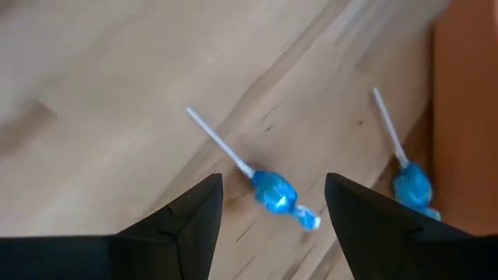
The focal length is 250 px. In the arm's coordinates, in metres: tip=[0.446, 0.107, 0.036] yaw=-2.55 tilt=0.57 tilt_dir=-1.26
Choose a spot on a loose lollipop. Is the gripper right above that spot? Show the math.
Loose lollipop: pixel (272, 190)
Going straight down, the gripper lands at: (266, 184)
Error right in the picture ≈ 0.003 m
Error up in the picture ≈ -0.003 m
Picture right, in the arm's axes = (cos(yaw), sin(yaw)) = (cos(-2.55), sin(-2.55)) = (-0.830, -0.558)
Picture up, in the arm's axes = (-sin(yaw), cos(yaw)) = (0.558, -0.830)
Move = error right × picture right + error up × picture up = 0.003 × (-0.830, -0.558) + (-0.003) × (0.558, -0.830) = (-0.004, 0.001) m
Goal = tip + move = (0.446, 0.107) + (-0.004, 0.001) = (0.442, 0.108) m
Length of the move = √((-0.004)² + 0.001²) = 0.004 m
Lined up (within 0.02 m)? 0.004 < 0.02, so yes
